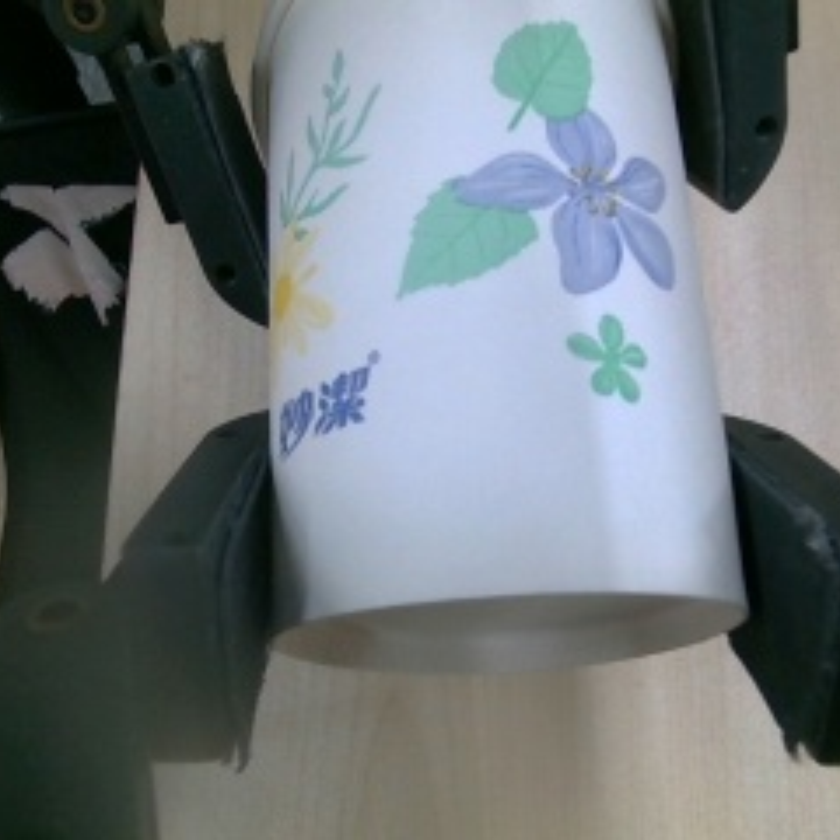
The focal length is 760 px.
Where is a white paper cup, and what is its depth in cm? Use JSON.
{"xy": [509, 537], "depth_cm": 6.0}
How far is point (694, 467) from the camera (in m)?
0.068
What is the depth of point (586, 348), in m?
0.065
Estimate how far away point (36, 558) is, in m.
0.261
